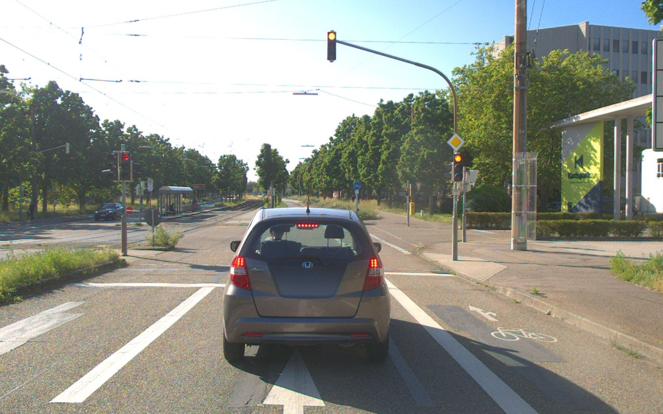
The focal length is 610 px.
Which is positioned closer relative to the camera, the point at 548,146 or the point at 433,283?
the point at 433,283

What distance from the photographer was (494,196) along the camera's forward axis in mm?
52155

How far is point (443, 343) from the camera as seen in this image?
7163mm

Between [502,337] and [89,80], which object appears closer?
[502,337]

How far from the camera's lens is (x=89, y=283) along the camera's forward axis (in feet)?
40.2

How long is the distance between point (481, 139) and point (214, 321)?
1994 inches

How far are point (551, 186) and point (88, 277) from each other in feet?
190

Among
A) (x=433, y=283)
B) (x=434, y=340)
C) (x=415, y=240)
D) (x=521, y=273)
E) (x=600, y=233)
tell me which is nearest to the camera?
(x=434, y=340)

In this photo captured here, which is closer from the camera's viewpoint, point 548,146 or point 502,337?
point 502,337

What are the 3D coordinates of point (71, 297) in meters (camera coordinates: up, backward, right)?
(-1.49, -10.47, -4.48)

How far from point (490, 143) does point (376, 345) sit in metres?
51.4

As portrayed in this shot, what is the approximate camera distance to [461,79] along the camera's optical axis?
2321 inches

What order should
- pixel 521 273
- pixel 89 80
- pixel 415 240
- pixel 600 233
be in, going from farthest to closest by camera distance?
pixel 600 233 > pixel 415 240 > pixel 89 80 > pixel 521 273

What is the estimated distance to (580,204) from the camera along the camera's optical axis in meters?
51.0

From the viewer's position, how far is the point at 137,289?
37.2 feet

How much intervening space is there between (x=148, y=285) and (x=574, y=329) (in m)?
7.82

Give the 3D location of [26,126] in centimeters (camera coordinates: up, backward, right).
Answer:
(703, -5540, -2780)

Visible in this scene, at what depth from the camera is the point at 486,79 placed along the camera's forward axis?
55.4 meters

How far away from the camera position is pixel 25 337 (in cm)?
710

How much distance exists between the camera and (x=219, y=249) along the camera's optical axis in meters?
22.0

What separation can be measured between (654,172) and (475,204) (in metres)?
42.8

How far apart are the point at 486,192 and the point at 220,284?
4167 cm

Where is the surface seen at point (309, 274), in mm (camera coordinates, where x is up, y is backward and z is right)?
(-615, -5833, -207)
